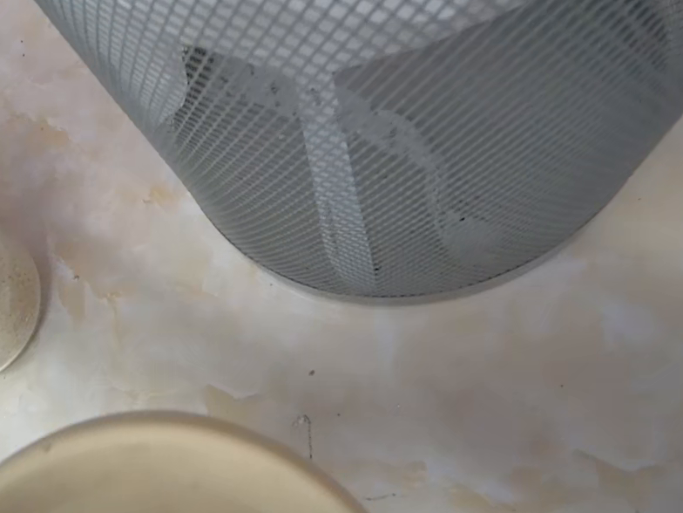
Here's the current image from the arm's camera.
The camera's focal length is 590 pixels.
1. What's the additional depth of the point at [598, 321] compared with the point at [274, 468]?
Roughly 194 mm farther from the camera.
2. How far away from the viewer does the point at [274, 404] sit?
278 mm.
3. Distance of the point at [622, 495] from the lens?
Approximately 259 mm.
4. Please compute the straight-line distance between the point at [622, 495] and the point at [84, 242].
I get 268 mm.
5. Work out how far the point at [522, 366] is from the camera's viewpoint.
About 278 mm from the camera.
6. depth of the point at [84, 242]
I'd estimate 315 mm.
